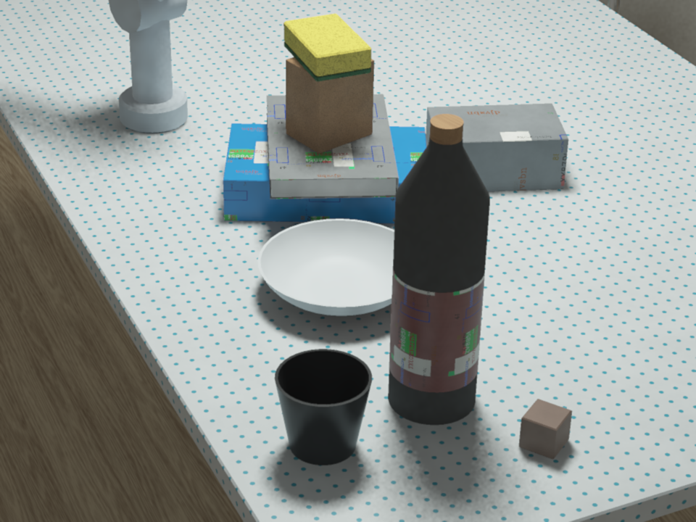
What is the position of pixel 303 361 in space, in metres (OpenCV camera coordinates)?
(-0.043, 0.096, 1.565)

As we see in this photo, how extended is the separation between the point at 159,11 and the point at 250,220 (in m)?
0.31

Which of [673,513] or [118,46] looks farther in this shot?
[673,513]

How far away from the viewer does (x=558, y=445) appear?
5.115 feet

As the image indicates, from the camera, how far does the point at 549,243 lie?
1894mm

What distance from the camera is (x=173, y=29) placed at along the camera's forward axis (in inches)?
93.94

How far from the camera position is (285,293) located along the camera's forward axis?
1725 millimetres

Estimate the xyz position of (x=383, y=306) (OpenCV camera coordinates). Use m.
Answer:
(0.037, 0.048, 1.730)

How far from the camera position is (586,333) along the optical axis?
1740mm

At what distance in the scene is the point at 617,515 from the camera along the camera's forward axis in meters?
1.51

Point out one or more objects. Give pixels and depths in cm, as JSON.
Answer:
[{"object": "box", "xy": [512, 144], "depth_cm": 196.3}]

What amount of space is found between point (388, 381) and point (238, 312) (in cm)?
22.1

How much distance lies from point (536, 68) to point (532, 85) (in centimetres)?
5.5

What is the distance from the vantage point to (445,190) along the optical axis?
4.841 feet

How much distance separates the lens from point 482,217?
1.50 metres

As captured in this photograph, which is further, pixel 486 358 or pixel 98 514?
pixel 98 514

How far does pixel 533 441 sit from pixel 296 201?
0.49 m

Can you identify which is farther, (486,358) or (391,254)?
(391,254)
